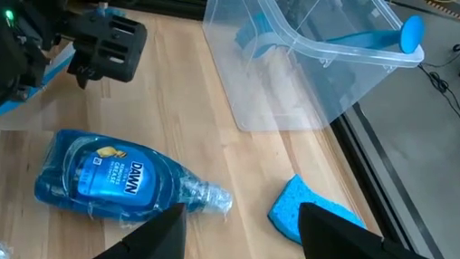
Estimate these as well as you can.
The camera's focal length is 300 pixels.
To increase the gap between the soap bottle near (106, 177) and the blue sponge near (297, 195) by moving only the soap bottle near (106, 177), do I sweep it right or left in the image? Left.
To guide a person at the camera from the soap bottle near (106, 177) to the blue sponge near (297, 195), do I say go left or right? Right.
